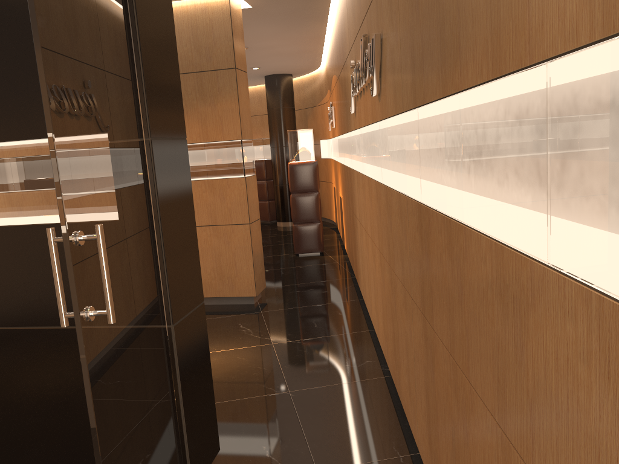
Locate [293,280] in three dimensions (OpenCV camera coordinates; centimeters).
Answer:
(-21, 64, 710)

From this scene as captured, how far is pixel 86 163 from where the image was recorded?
1.75m

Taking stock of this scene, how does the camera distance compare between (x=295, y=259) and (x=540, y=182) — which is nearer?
(x=540, y=182)

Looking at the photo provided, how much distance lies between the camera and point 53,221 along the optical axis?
2564mm

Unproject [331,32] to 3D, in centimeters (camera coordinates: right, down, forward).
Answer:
(32, -294, 789)

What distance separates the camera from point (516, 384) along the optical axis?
4.28 ft

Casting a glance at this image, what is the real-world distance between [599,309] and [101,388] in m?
1.49

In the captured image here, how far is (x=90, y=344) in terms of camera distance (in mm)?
1687

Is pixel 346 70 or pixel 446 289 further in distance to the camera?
pixel 346 70

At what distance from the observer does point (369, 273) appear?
479 centimetres

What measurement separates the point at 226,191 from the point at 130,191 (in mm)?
3741

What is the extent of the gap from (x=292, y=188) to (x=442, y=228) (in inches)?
259

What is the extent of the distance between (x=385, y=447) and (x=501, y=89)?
7.79ft

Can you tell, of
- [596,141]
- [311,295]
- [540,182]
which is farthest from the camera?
[311,295]

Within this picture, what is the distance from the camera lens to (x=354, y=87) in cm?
449

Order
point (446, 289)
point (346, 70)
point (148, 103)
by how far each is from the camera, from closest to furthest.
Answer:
point (446, 289), point (148, 103), point (346, 70)

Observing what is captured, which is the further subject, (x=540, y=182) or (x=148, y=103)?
(x=148, y=103)

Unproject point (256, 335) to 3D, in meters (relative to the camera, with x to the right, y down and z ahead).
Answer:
(-0.51, 0.98, 5.09)

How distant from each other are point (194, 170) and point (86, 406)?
11.8 ft

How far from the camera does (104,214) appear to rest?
187cm

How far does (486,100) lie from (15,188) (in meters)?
2.22

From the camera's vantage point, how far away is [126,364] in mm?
1983

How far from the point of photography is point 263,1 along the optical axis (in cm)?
581
